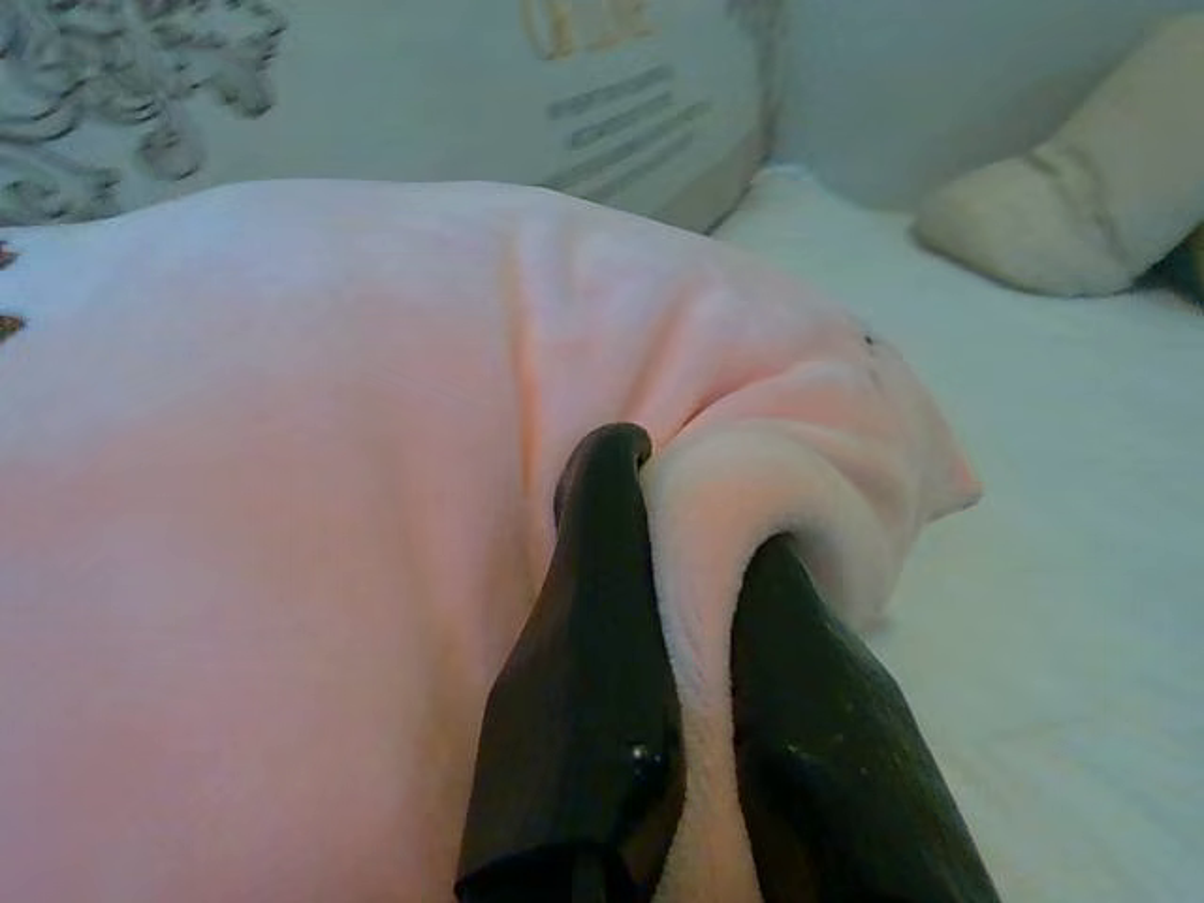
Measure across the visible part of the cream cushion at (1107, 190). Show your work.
Real size ≈ 17.6 cm
Opposite edges: (1060, 126), (1158, 260)
Apparent size = √((1158 − 1060)² + (260 − 126)²) = 166 px
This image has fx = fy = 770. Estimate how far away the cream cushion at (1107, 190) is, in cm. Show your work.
Distance from the camera = focal length × real size ÷ apparent size = 770 × 17.6 ÷ 166 = 81.6 cm
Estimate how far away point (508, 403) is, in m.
0.12
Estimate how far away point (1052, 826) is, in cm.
31.9
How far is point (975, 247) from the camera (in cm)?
80.9
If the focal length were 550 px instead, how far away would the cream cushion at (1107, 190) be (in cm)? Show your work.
Distance from the camera = focal length × real size ÷ apparent size = 550 × 17.6 ÷ 166 = 58.3 cm
